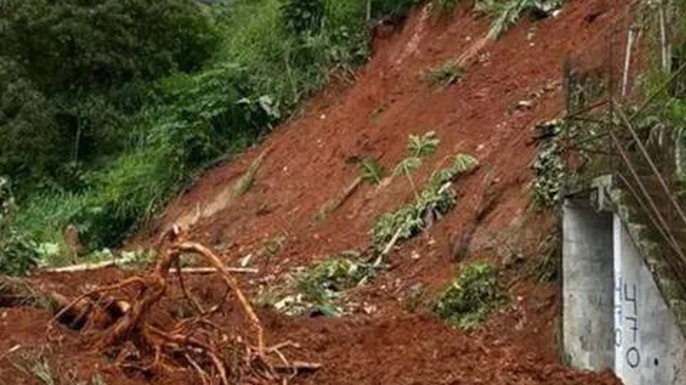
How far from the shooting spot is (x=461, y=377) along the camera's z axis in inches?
424

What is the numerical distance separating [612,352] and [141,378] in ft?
15.5

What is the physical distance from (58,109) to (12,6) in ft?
9.70

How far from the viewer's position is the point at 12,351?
960 centimetres

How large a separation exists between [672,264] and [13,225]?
8859 mm

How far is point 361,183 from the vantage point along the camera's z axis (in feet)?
61.9

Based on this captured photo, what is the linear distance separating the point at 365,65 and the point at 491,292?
41.1 feet

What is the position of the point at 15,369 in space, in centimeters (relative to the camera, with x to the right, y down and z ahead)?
(-279, 151, 912)

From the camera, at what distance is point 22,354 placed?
31.1 ft

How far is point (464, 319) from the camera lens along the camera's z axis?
12.6 metres

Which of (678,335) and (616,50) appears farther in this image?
(616,50)

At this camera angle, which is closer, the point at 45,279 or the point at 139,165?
the point at 45,279

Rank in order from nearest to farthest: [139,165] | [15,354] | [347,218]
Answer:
[15,354], [347,218], [139,165]

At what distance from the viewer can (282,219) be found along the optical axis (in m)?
19.8

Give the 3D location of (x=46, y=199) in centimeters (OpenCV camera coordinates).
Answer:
(-739, 19, 2661)

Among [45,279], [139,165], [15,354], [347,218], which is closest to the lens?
[15,354]

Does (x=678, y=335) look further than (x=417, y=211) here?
No

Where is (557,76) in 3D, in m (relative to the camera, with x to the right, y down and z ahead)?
(3.56, -1.94, 18.32)

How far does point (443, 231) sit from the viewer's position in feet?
49.8

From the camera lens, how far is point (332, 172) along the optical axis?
795 inches

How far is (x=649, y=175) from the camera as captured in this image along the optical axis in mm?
10829

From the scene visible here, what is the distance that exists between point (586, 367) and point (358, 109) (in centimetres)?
1179

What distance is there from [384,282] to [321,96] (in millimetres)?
10490
